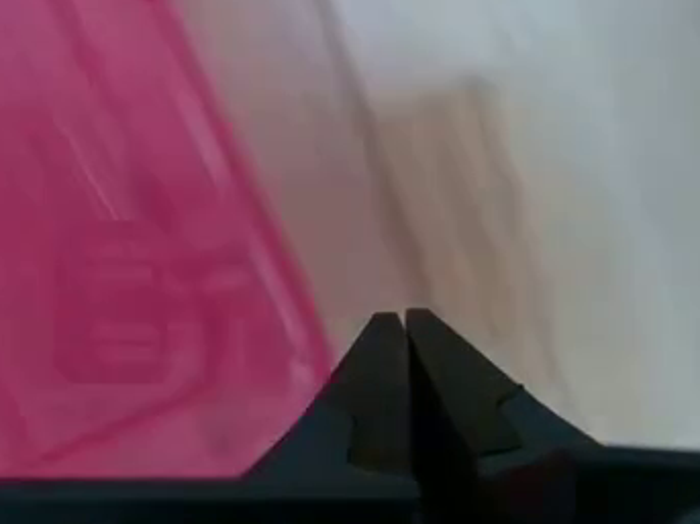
Query: What depth would a depth sensor at the camera report for the surface at 609,33?
Result: Roughly 12.0 cm.
Query: What depth would a depth sensor at the camera report for the surface at 419,21?
Result: Roughly 11.9 cm.
Query: What depth would a depth sensor at the camera report for the surface at 260,196?
Result: Roughly 12.5 cm.
Query: What depth would a depth sensor at the camera report for the surface at 231,312?
Result: Roughly 12.8 cm.
Query: What depth would a depth sensor at the camera report for the surface at 266,437?
Result: Roughly 13.2 cm.
Query: What depth would a depth sensor at the camera report for the surface at 280,227?
Result: Roughly 12.5 cm.
Query: How far is the surface at 280,227 from the surface at 231,312?
Result: Roughly 1.9 cm.
